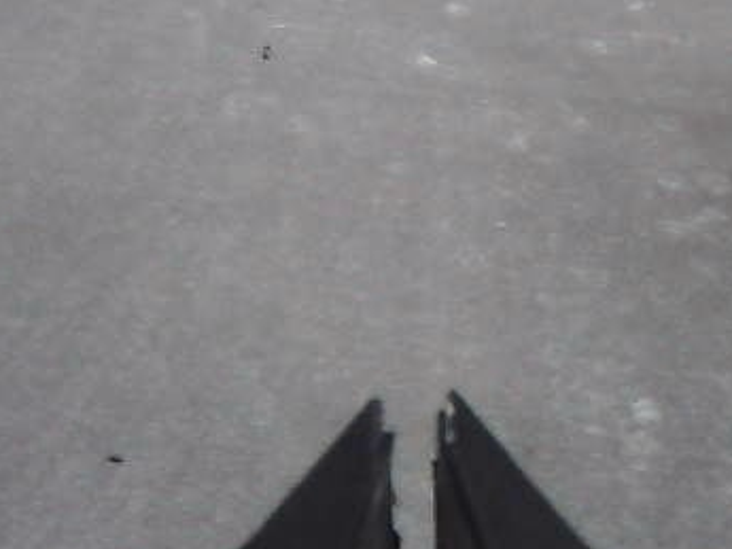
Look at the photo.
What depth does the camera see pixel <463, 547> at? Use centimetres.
Along the camera's viewing axis, pixel <463, 547> is 9.4cm out.

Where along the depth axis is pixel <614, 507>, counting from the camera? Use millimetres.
The depth of pixel <614, 507> is 261mm.

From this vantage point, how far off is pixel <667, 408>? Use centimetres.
The camera is separated from pixel <667, 408> by 29.3cm.

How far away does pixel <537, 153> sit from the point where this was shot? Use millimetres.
Measured from the camera, pixel <537, 153> is 407mm away.

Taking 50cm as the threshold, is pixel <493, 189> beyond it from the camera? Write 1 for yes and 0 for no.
0

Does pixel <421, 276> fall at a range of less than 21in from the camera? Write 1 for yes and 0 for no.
1

